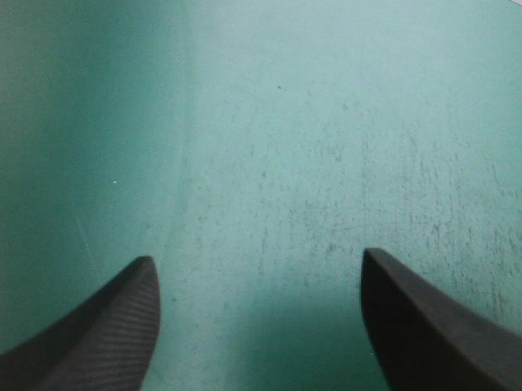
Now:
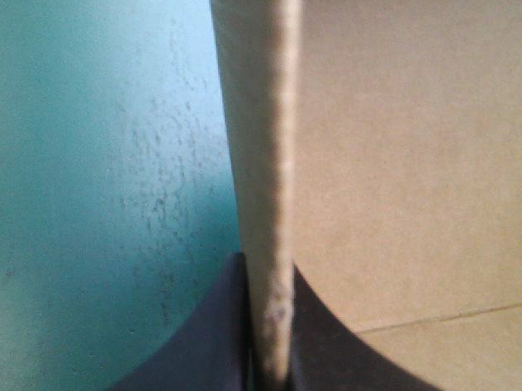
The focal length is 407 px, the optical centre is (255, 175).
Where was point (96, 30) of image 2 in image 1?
[402, 88]
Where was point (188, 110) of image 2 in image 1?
[459, 168]
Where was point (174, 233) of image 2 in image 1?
[448, 261]
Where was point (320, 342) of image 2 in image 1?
on the gripper
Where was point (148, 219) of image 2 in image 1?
[430, 243]
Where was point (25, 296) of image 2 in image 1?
[344, 273]
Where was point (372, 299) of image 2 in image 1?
out of view
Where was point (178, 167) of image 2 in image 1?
[452, 209]
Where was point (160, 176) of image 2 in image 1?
[439, 212]
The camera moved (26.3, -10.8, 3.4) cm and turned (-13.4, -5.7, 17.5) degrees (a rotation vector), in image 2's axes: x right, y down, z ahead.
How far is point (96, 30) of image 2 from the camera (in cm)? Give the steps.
Same point in image 1: (402, 88)
Lens distortion: small
With the camera's turn undone = (402, 88) rotated by (13.4, 5.7, -17.5) degrees = (412, -78)
Shift in x = 412 - 96 = 316 px
Pixels from centre = 412 - 255 = 157 px
Depth = (focal length * move right - pixels from centre * move ahead) / shift = (407 * 26.3 - 157 * 3.4) / 316 = (10704.1 - 533.8) / 316 = 10170.3 / 316 = 32.2 cm
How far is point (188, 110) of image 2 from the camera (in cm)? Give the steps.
Same point in image 1: (459, 168)
Lens distortion: small
With the camera's turn undone = (459, 168) rotated by (13.4, 5.7, -17.5) degrees = (496, -7)
Shift in x = 496 - 188 = 308 px
Pixels from centre = 496 - 255 = 241 px
Depth = (focal length * move right - pixels from centre * move ahead) / shift = (407 * 26.3 - 241 * 3.4) / 308 = (10704.1 - 819.4) / 308 = 9884.7 / 308 = 32.1 cm
